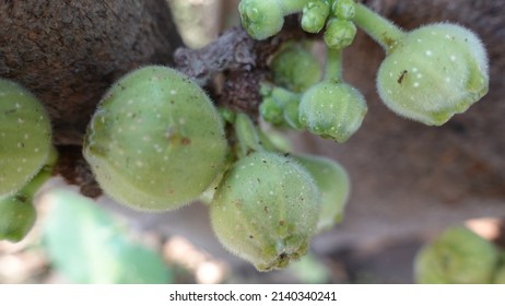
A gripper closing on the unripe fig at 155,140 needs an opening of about 3 cm.
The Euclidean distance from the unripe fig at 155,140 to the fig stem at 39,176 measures 4 cm.
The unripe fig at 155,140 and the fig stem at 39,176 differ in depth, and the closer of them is the unripe fig.
